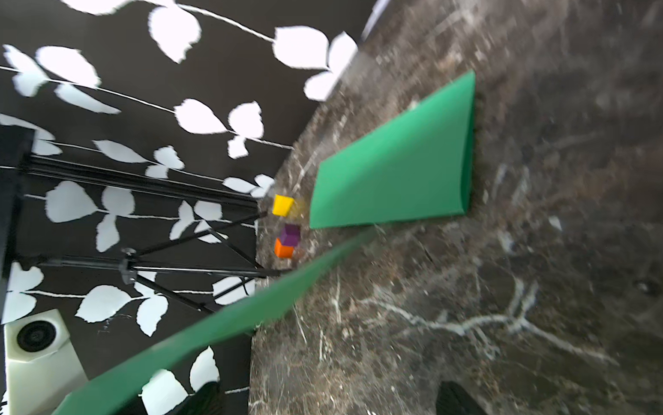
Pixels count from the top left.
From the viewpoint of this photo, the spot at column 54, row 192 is 68.3 cm away.
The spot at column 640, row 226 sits 13.9 cm from the camera.
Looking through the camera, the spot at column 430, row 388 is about 22.9 cm away.
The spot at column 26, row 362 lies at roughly 19.7 cm from the camera.
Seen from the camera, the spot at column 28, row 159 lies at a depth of 44.1 cm.
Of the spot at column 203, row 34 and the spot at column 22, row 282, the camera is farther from the spot at column 22, row 282.
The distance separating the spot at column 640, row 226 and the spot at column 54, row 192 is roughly 98.1 cm.
